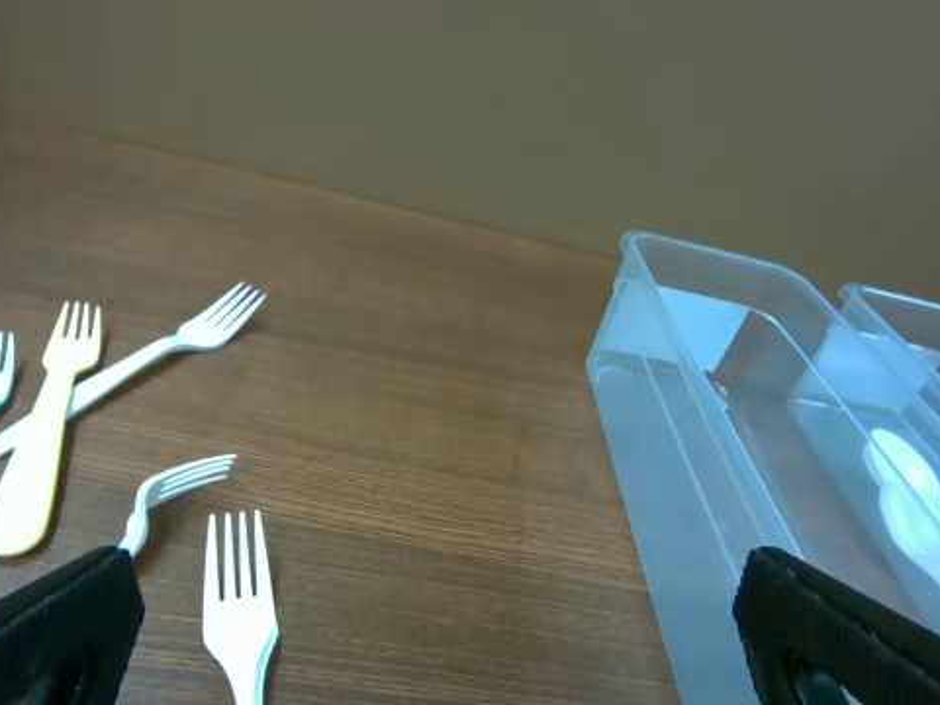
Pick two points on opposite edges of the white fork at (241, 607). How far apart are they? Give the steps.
Actual span ~ 2.6 cm
Endpoints: (204, 607), (273, 607)
Span in pixels = 273 - 204 = 69 px
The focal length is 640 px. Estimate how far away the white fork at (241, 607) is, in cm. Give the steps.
Depth = focal length * actual span / span in pixels = 640 * 2.6 / 69 = 24.1 cm
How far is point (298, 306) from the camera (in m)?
0.429
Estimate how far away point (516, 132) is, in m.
0.562
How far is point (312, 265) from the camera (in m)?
0.477
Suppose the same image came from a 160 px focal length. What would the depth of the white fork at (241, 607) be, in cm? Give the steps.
Depth = focal length * actual span / span in pixels = 160 * 2.6 / 69 = 6.0 cm
